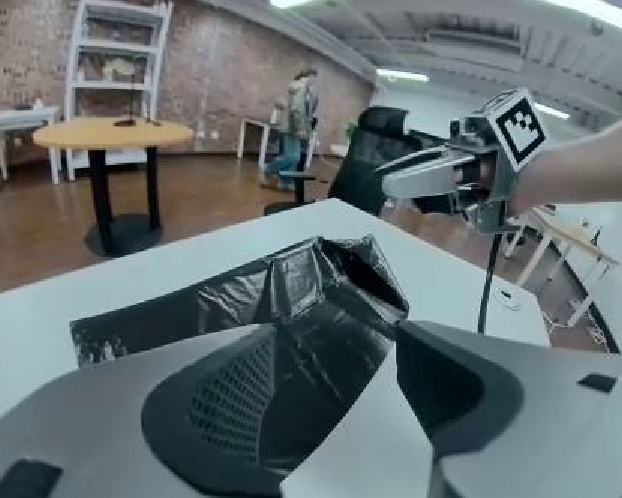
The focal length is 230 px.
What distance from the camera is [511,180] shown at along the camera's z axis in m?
0.179

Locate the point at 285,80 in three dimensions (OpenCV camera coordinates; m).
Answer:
(-0.561, -3.178, 3.592)

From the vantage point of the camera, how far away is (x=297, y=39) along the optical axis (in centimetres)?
319.1

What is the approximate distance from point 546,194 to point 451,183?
129mm

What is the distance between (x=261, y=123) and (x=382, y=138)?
2.805 m

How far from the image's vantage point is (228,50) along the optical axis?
8.552 feet

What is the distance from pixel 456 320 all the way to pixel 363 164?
3.449 ft

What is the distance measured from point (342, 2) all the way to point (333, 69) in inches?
99.63

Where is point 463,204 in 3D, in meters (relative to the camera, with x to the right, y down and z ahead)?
(0.175, -0.046, 0.222)

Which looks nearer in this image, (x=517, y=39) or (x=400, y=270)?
(x=400, y=270)

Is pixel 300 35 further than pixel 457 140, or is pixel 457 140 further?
pixel 300 35

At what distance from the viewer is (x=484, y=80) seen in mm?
3313

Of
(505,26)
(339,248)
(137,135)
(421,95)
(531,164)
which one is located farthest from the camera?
(421,95)

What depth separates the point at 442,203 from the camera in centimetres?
23.9

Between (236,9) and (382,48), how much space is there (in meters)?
3.078

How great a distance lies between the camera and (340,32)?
3.413 m

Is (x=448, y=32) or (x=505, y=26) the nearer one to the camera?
(x=505, y=26)

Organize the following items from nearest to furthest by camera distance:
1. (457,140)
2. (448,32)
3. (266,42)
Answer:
(457,140) < (448,32) < (266,42)

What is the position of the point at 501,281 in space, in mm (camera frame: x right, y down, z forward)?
(418, 88, 410)

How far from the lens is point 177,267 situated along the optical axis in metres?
0.308

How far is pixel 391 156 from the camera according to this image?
1.039 m

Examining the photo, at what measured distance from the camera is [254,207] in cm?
228.8

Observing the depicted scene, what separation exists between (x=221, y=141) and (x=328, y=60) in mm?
3063
